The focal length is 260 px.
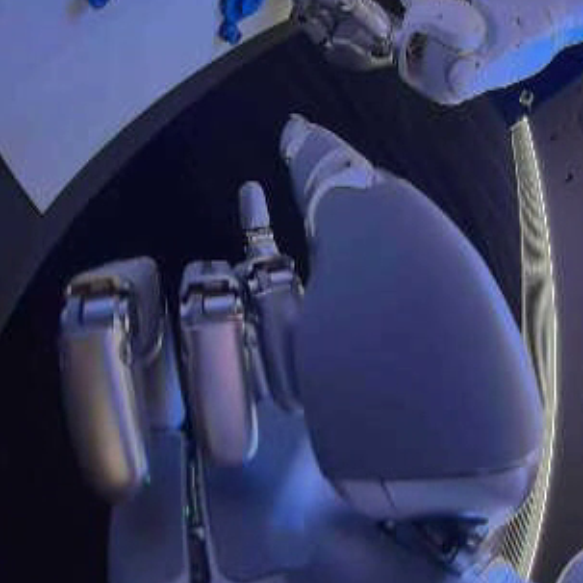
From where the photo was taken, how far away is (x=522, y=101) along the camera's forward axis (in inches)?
60.96

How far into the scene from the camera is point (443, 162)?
3.603 feet

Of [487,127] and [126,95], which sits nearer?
[126,95]

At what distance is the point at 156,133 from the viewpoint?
0.277 m

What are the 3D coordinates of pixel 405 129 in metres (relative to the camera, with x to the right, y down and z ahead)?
(0.515, -0.587, 1.007)

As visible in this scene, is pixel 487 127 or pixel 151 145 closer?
pixel 151 145

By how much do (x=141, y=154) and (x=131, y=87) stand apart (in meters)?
0.102

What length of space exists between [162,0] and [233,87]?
227 mm

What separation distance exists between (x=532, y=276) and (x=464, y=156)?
30.23 inches

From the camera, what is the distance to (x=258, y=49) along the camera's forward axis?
1.134ft

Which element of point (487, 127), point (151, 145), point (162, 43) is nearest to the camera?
point (162, 43)

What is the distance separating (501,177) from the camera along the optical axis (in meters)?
1.382

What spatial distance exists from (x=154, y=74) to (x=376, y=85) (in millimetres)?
1099

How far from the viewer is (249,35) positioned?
0.891 ft

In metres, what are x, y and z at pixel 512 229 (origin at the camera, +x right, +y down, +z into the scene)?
(1.490, -0.281, 1.318)

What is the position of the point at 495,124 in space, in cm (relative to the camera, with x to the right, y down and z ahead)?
(172.4, -109.3, 154.5)

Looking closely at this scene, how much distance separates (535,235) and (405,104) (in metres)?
1.213

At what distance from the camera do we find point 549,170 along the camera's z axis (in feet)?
4.102

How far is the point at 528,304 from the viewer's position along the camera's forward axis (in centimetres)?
114.4

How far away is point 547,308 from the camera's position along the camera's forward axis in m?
1.029

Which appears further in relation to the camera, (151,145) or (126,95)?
(151,145)

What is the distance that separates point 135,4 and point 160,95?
0.107 meters

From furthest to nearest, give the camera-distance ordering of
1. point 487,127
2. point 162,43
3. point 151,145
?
1. point 487,127
2. point 151,145
3. point 162,43
